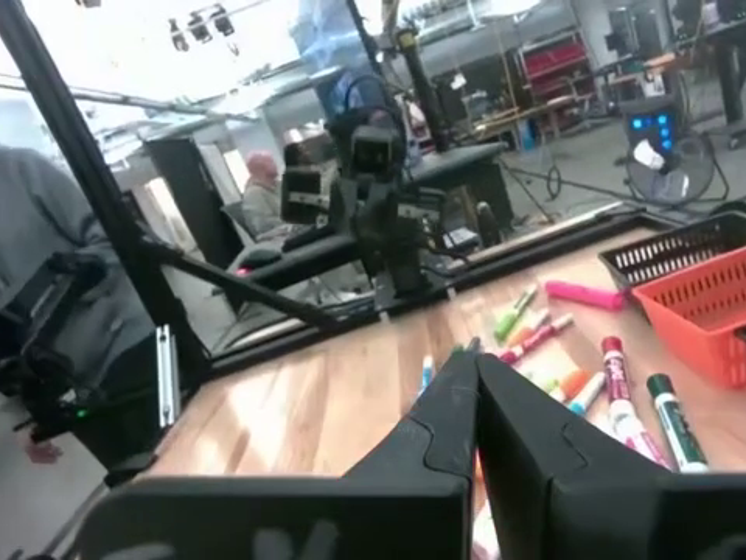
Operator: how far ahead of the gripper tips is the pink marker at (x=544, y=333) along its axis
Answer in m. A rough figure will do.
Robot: about 0.39 meters
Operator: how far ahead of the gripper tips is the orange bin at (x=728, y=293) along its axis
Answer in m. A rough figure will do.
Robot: about 0.31 meters
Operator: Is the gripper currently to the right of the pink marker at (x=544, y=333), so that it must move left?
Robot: no
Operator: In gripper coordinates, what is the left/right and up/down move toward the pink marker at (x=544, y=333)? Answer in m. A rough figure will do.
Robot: right: 0.12 meters, down: 0.19 meters
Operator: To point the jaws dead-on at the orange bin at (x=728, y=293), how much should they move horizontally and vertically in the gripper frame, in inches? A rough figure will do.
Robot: right: 10 inches, down: 4 inches
